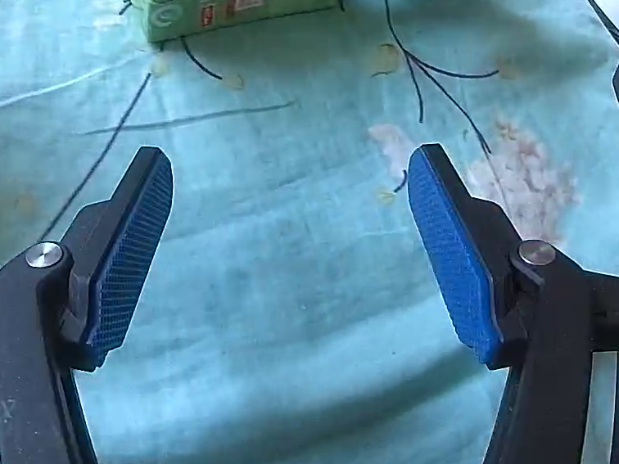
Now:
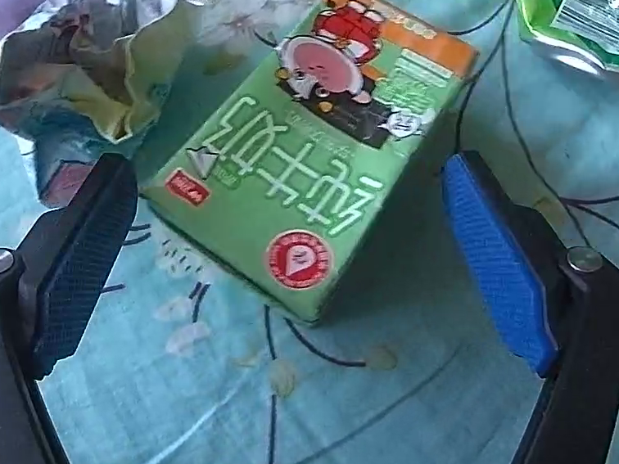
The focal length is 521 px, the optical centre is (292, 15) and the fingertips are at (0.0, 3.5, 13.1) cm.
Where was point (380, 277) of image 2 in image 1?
[254, 35]
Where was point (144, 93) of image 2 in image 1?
out of view
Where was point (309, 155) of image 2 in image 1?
out of view
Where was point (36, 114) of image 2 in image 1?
out of view
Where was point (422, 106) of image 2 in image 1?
out of view
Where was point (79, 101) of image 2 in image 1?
out of view
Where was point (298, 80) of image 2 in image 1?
out of view
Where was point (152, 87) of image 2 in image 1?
out of view
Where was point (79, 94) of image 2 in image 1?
out of view
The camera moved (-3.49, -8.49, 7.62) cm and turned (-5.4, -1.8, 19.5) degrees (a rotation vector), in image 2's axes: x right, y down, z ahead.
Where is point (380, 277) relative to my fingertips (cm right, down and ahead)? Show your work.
Same point in image 1: (254, 35)
Lens distortion: too large to triangulate
Depth ≈ 13.6 cm
Right of the camera ≈ 2.5 cm
Down from the camera ≈ 7.6 cm
From the fingertips = (right, down, depth) - fingertips = (2.5, 7.6, 13.6) - (0.0, 3.5, 13.1) = (2.5, 4.1, 0.5) cm
Between the fingers? no
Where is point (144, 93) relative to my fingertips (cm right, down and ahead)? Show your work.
Same point in image 1: out of view, so can't triangulate
Depth ≈ 14.4 cm
Right of the camera = (x - centre x) × depth / focal length = (144 - 292) × 14.4 / 521 = -4.1 cm
Down from the camera = (y - centre y) × depth / focal length = (93 - 15) × 14.4 / 521 = 2.2 cm
From the fingertips = (right, down, depth) - fingertips = (-4.1, 2.2, 14.4) - (0.0, 3.5, 13.1) = (-4.1, -1.3, 1.3) cm
Between the fingers? no
